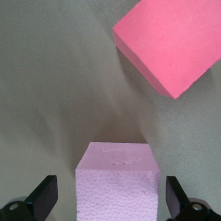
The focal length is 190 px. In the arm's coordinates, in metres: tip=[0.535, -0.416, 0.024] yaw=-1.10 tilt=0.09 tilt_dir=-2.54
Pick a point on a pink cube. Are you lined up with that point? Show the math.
Pink cube: at (116, 183)
Going straight down, the gripper lands at: (111, 186)
Offset right in the picture ≈ 0.006 m
Offset up in the picture ≈ 0.020 m
Picture right, in the arm's axes = (cos(yaw), sin(yaw)) = (cos(-1.10), sin(-1.10)) = (0.454, -0.891)
Picture up, in the arm's axes = (-sin(yaw), cos(yaw)) = (0.891, 0.454)
Move = offset right × picture right + offset up × picture up = 0.006 × (0.454, -0.891) + 0.020 × (0.891, 0.454) = (0.021, 0.004) m
Goal = tip + move = (0.535, -0.416) + (0.021, 0.004) = (0.556, -0.412) m
Distance to move = √(0.021² + 0.004²) = 0.021 m
Lined up (within 0.02 m)? 0.021 ≥ 0.02, so no
